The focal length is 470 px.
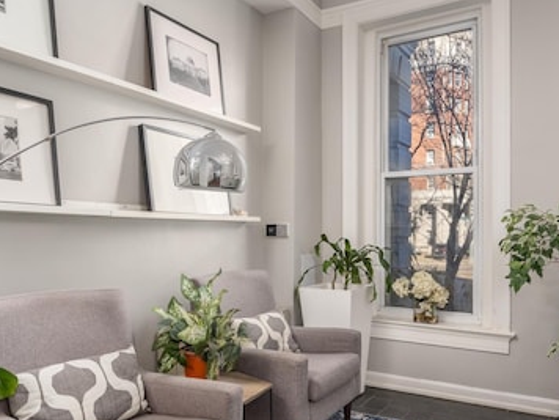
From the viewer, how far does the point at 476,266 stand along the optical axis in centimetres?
340

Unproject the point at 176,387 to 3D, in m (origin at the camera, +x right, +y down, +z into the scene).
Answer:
(-0.43, 0.75, 1.95)

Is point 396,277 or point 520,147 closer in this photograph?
point 520,147

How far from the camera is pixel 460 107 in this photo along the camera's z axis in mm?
3583

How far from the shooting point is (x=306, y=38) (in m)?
3.86

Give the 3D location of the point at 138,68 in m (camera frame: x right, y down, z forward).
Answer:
(-0.79, -0.80, 2.81)

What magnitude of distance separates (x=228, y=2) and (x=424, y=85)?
5.35 ft

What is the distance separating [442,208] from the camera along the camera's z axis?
3.59 meters

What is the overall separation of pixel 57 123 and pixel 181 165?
2.48 ft

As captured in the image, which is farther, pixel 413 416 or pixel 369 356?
pixel 369 356

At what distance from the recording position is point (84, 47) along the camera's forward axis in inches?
98.9

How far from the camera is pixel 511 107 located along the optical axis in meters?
3.18

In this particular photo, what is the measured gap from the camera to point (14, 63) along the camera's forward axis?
2202 mm

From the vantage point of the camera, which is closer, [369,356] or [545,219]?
[545,219]

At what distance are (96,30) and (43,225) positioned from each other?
1.06 meters

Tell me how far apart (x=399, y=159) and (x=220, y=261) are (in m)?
1.71

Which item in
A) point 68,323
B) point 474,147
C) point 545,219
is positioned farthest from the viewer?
point 474,147

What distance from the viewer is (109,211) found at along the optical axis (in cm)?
233

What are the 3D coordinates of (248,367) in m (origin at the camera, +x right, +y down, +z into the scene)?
(-0.15, 0.82, 2.39)

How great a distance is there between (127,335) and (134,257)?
23.5 inches

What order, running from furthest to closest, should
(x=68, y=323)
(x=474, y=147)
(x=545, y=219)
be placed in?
(x=474, y=147), (x=545, y=219), (x=68, y=323)

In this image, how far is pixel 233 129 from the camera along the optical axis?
3403 millimetres

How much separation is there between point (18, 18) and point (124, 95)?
0.58 meters
